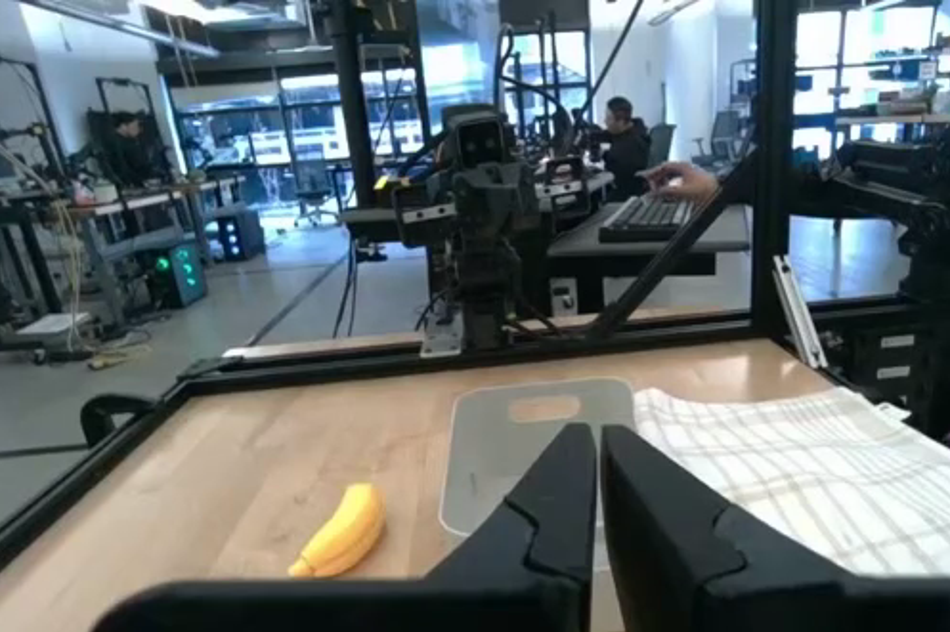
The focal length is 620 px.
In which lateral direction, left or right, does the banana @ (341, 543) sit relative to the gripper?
Left.
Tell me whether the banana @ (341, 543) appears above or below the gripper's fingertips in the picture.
Below.
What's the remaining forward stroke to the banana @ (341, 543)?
24.5 centimetres.
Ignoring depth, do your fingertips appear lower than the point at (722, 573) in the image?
No.
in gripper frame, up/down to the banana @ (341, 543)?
Down: 20.5 centimetres.
